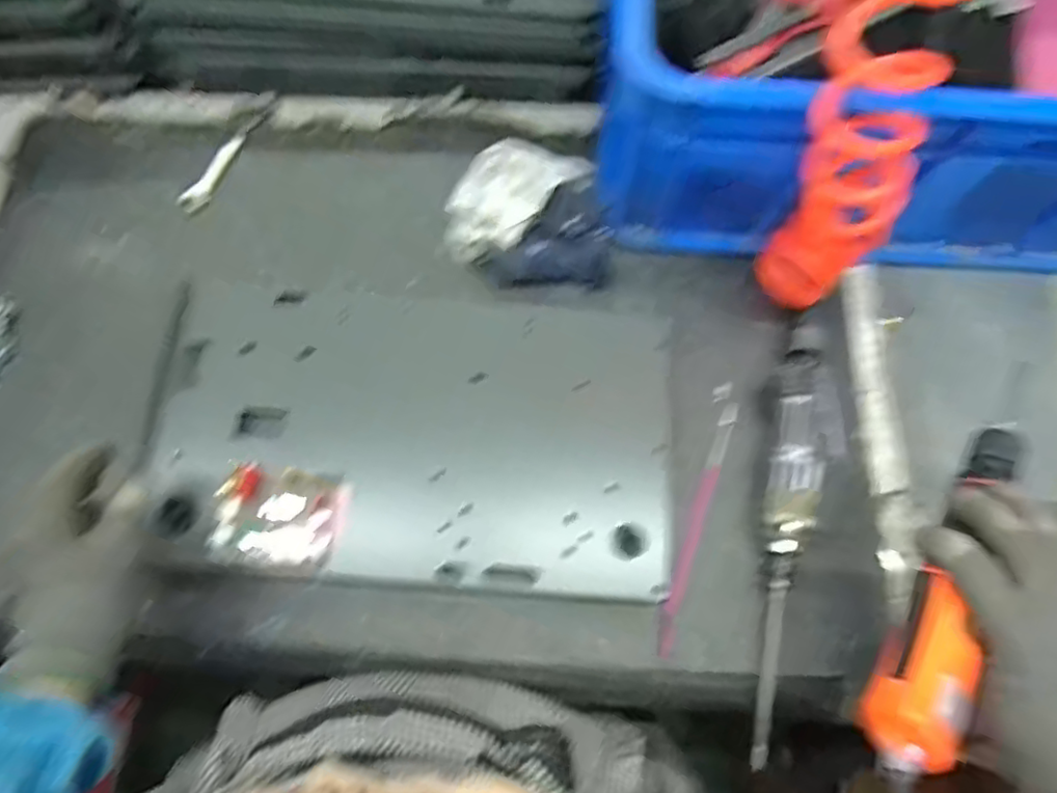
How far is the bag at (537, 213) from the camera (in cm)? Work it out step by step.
Edge pixels: (443, 236), (610, 236)
Real size across the line of sight ≈ 14.8 cm
Size in the image = 610 − 443 = 167 px
Focal length ≈ 670 px
Distance = focal length × real size / size in the image = 670 × 14.8 / 167 = 59.4 cm
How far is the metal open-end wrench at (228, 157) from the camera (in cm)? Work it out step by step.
Edge pixels: (277, 93), (183, 211)
Real size across the line of sight ≈ 14.4 cm
Size in the image = √((277 − 183)² + (211 − 93)²) = 151 px
Distance = focal length × real size / size in the image = 670 × 14.4 / 151 = 63.9 cm
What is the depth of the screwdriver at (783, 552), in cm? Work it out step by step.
Edge pixels: (813, 321), (758, 769)
Real size across the line of sight ≈ 34.9 cm
Size in the image = √((813 − 758)² + (769 − 321)²) = 451 px
Distance = focal length × real size / size in the image = 670 × 34.9 / 451 = 51.8 cm
